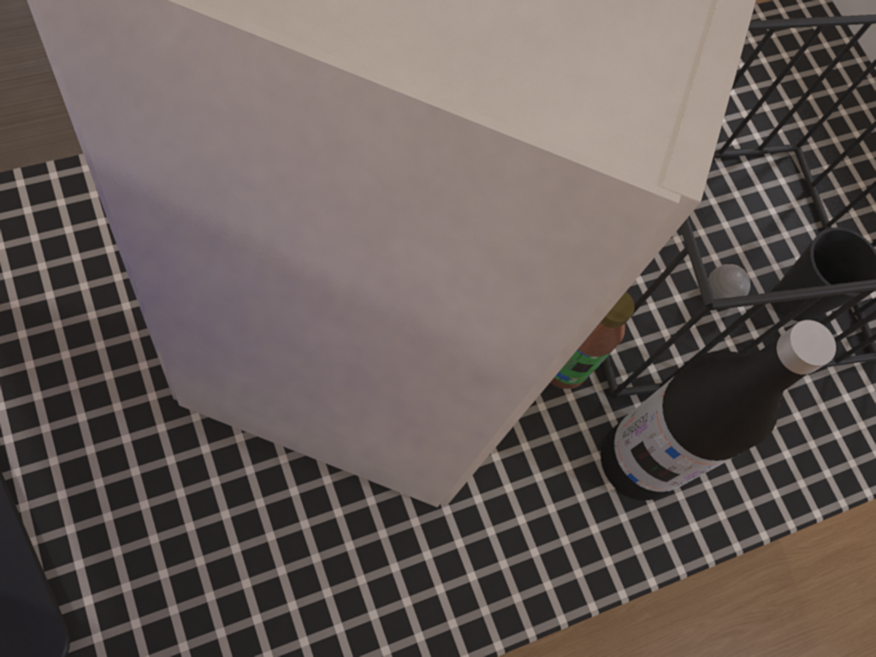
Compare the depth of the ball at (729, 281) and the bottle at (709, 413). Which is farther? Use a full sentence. Seen from the camera, of the ball at (729, 281) and the bottle at (709, 413) the further one is the ball.
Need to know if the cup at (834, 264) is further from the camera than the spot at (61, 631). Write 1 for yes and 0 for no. 1
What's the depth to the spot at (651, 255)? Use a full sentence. From where the picture was taken, the spot at (651, 255) is about 0.347 m away.
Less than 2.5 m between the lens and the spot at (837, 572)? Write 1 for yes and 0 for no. 1
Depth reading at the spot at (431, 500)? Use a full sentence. By my estimate, the spot at (431, 500) is 0.782 m from the camera.
